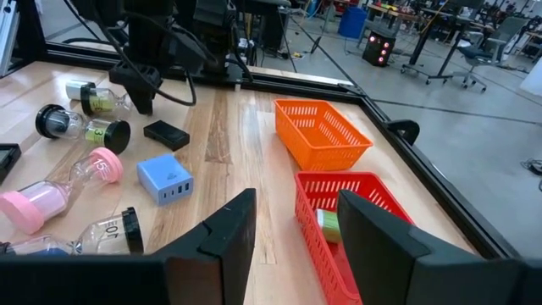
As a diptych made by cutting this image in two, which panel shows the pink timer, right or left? left
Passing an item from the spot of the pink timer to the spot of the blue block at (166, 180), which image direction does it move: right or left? right
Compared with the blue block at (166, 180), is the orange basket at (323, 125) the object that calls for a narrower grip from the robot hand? no
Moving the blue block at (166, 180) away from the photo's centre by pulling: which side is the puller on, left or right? left
